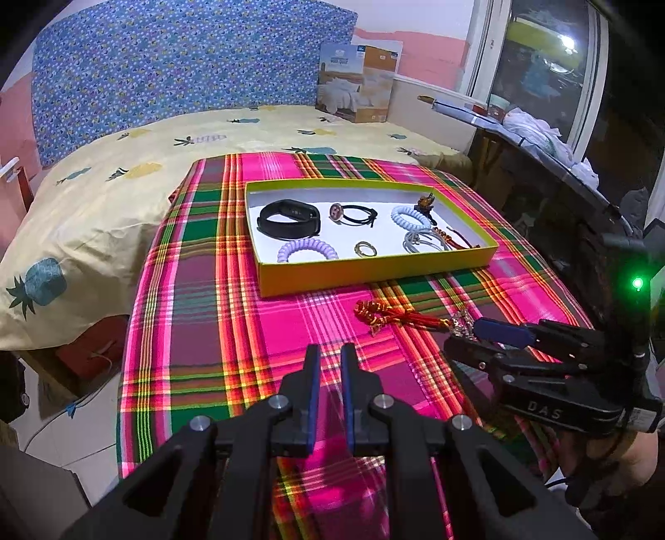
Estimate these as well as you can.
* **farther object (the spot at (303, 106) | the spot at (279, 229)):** The spot at (303, 106).
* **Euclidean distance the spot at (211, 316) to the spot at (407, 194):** 12.3 in.
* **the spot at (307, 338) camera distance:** 7.0 in.
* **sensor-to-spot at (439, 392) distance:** 6.2 in.
